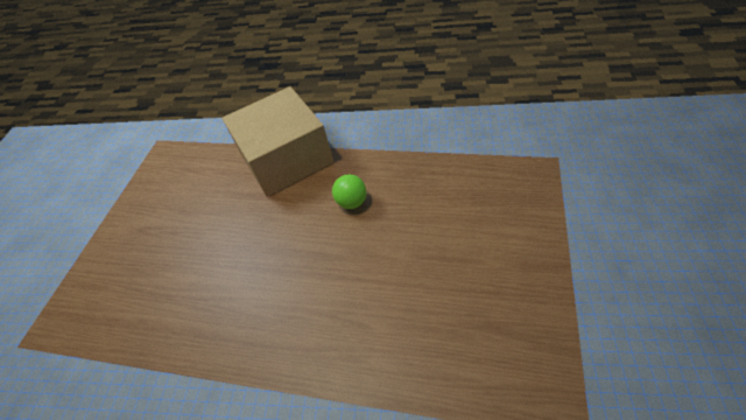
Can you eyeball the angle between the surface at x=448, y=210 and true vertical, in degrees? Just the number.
90
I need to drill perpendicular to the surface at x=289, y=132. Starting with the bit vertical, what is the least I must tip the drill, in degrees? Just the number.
0
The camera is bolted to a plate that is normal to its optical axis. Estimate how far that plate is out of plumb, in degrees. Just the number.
53
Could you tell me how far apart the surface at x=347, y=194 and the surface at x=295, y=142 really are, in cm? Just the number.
9.7
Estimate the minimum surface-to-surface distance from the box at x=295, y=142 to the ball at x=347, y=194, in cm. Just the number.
5.6
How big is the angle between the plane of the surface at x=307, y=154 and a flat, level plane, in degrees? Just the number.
90
